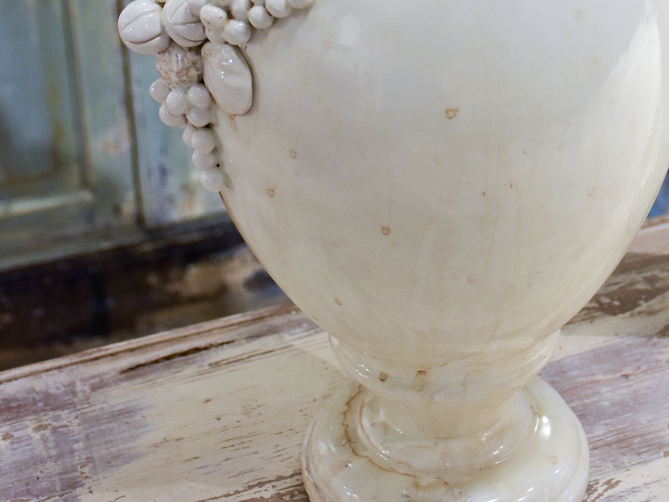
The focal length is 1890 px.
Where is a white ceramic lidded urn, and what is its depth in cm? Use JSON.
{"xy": [433, 62], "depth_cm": 101.3}
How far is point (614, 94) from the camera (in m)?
1.06
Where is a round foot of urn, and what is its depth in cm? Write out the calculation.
Location: (451, 499)
Opposite edges: (308, 490), (585, 485)
Size in the image = sqrt((585 - 308)^2 + (490 - 485)^2) = 277 px
Real size: about 17.8 cm
Depth = focal length * real size / size in the image = 1890 * 17.8 / 277 = 121.5 cm
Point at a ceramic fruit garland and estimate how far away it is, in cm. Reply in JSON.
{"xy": [203, 30], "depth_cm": 106.6}
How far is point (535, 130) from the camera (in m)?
1.03
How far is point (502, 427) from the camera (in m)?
1.23
